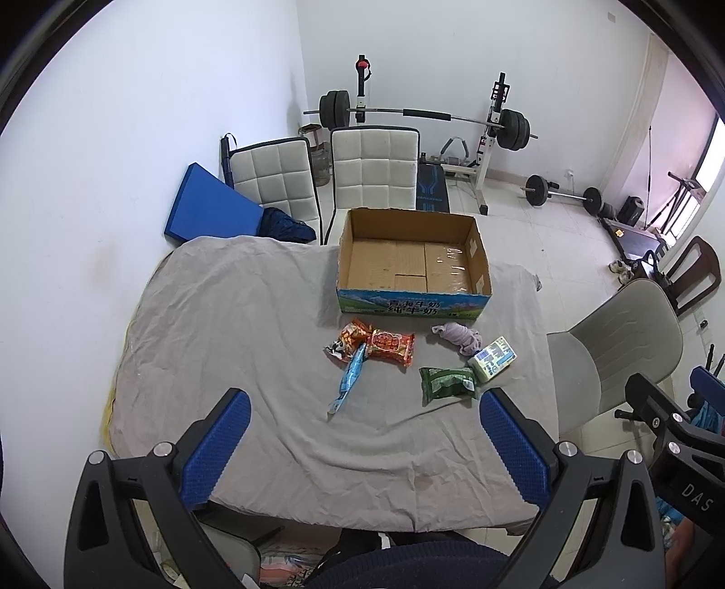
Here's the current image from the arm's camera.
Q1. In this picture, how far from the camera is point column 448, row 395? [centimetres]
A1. Around 49.2cm.

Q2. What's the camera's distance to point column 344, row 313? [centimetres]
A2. Depth: 59.3cm.

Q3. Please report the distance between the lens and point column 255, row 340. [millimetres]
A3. Close to 555mm.

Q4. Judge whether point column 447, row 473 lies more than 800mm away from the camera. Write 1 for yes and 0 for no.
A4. 0

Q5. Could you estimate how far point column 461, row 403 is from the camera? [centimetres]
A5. Estimated at 48.2cm.

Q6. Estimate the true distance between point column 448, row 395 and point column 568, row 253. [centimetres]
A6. My estimate is 202.7cm.

